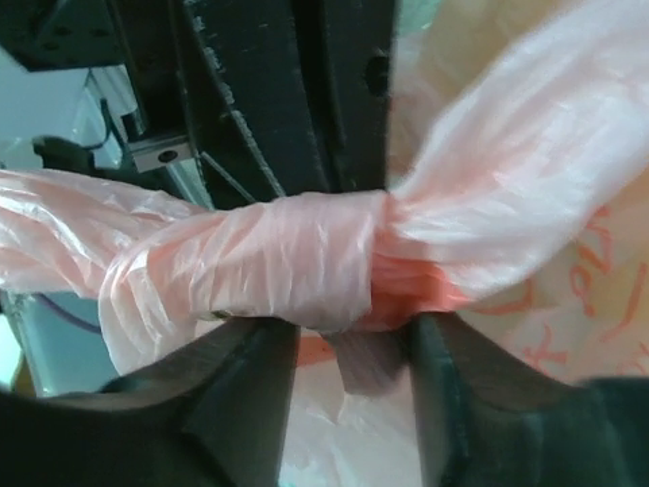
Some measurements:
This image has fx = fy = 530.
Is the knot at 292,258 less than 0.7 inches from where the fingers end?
no
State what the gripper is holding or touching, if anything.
The dark gripper fingers are at the knotted part of a thin, pinkish plastic bag, and appear to be touching it.
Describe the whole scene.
A close-up shows a pale pink, translucent plastic bag twisted and tied, with two dark, blurry gripper fingers reaching in from the bottom. Behind it are black mechanical parts with a metal bracket, and a pale surface with reddish markings is on the right.
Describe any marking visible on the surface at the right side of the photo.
There are red or orange handwritten-looking or printed characters on the pale surface at the right.
